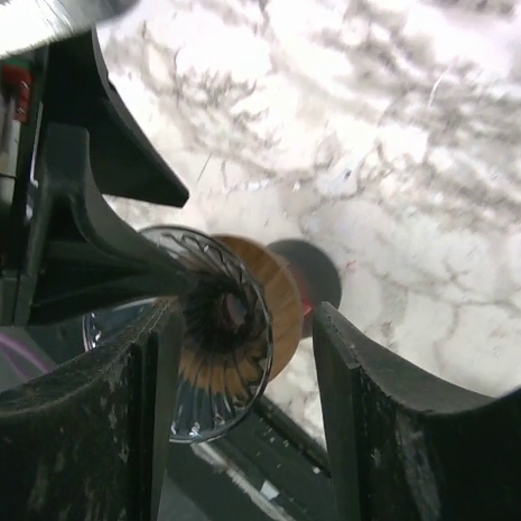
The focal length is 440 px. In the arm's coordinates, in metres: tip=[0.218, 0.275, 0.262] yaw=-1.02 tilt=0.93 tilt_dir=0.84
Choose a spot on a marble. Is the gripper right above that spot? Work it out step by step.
Marble: pixel (384, 123)
Spot straight below the gripper: (361, 277)
Gap right in the picture ≈ 0.022 m
Gap up in the picture ≈ 0.130 m
Picture right, in the arm's axes = (cos(yaw), sin(yaw)) = (cos(-1.02), sin(-1.02)) = (0.523, -0.852)
Picture up, in the arm's axes = (-sin(yaw), cos(yaw)) = (0.852, 0.523)
Move = gap right * picture right + gap up * picture up = 0.022 * (0.523, -0.852) + 0.130 * (0.852, 0.523) = (0.122, 0.049) m
New position = tip + move = (0.218, 0.275) + (0.122, 0.049) = (0.340, 0.324) m
Length of the move = sqrt(0.122^2 + 0.049^2) = 0.131 m
Lined up (within 0.02 m)? 0.131 >= 0.02, so no
